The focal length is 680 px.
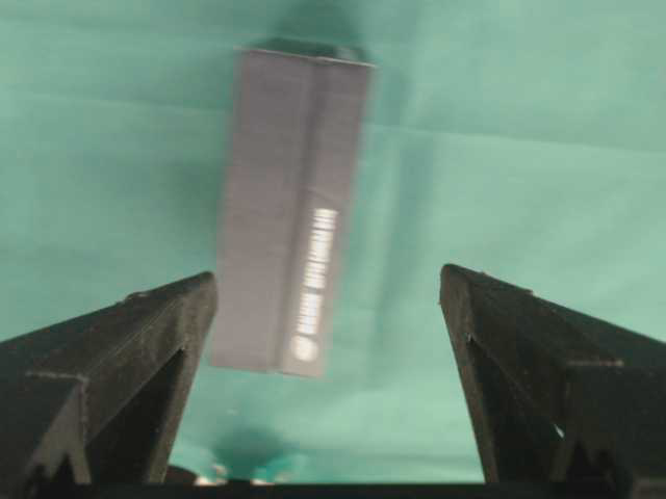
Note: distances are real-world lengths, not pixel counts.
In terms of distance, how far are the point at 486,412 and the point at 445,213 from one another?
248mm

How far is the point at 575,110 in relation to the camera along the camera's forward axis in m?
0.350

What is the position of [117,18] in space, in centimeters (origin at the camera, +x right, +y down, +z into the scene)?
(-10.6, -12.2, 33.9)

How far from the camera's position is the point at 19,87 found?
351 millimetres

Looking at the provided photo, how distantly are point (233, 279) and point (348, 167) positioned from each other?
0.070m

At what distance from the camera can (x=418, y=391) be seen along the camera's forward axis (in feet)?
1.339

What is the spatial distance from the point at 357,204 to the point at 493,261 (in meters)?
0.083

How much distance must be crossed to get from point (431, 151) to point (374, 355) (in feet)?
0.409

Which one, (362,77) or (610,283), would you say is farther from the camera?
(610,283)

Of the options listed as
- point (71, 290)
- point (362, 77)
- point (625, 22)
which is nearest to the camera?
point (362, 77)

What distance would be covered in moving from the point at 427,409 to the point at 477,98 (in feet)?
0.612

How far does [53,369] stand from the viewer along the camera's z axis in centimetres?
9.6

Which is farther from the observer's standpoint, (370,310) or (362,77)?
(370,310)

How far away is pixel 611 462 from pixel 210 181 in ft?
1.007

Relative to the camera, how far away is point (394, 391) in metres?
0.409

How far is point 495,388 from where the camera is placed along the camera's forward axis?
130 mm

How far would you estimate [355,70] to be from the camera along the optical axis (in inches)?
10.50

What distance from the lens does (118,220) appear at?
374mm

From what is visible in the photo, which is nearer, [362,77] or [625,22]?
[362,77]

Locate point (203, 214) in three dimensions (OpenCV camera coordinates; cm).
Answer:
(-6.9, -2.6, 37.2)

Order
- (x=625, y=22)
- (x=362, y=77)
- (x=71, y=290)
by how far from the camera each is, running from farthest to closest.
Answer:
(x=71, y=290) > (x=625, y=22) > (x=362, y=77)

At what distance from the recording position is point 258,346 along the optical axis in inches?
12.05

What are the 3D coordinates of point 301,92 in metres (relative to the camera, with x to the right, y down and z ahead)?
(-0.011, -0.067, 0.269)
